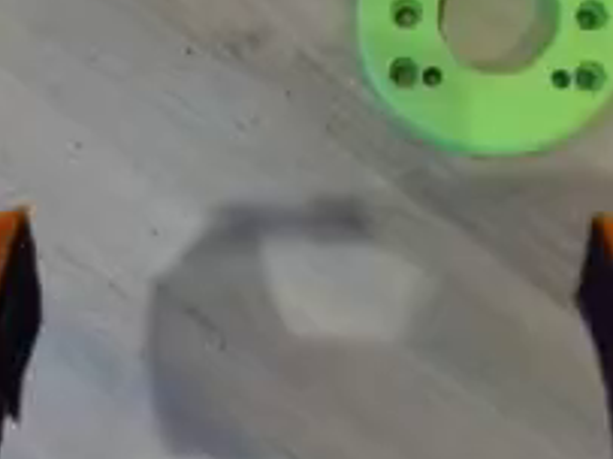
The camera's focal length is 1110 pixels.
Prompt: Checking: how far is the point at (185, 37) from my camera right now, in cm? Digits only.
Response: 37.2

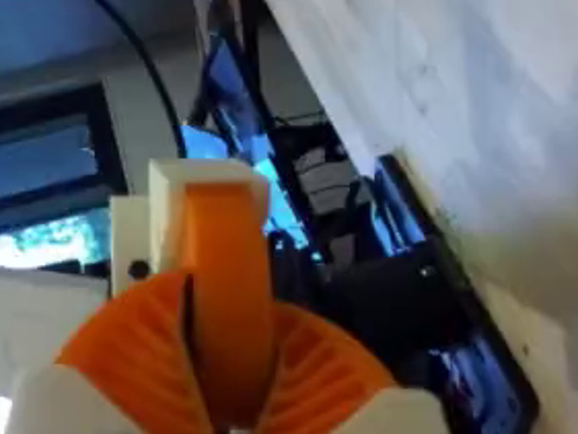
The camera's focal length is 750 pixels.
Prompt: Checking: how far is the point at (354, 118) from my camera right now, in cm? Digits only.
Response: 59.5

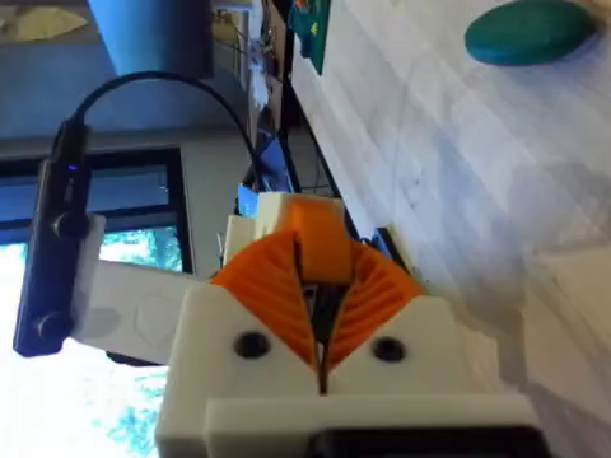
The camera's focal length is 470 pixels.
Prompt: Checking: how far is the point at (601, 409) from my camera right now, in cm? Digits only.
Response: 25.6

